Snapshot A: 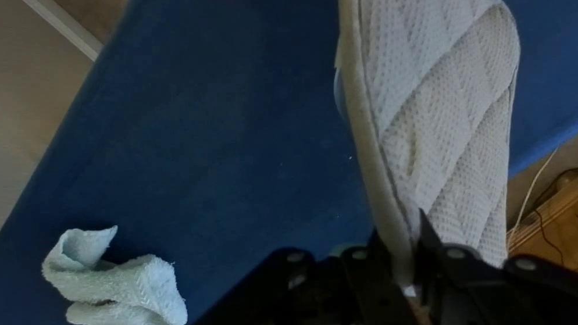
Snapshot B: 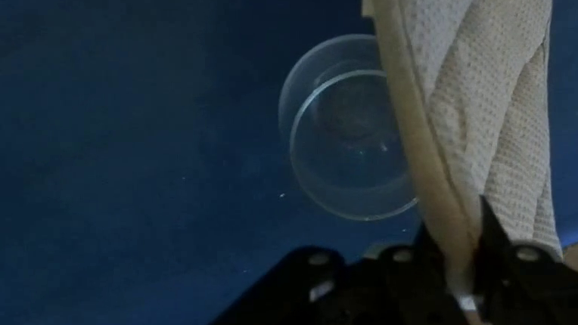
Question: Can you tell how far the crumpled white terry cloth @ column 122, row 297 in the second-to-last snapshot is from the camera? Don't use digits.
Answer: sixteen inches

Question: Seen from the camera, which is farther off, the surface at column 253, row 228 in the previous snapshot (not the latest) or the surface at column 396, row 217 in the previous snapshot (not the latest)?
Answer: the surface at column 253, row 228 in the previous snapshot (not the latest)

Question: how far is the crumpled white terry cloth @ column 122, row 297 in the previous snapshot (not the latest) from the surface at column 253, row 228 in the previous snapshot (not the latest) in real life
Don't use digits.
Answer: five inches

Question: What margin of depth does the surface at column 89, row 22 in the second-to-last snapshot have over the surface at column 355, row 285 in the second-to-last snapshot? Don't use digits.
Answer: forty-six inches

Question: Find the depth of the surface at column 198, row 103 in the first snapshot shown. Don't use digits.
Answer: fifteen inches

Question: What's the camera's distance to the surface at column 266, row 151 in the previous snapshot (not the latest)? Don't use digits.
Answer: fifteen inches

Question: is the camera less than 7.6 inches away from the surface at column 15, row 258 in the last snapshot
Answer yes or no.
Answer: no

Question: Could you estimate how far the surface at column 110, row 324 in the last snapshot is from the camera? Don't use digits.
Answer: sixteen inches

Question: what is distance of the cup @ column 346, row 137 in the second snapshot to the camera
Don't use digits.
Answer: thirteen inches

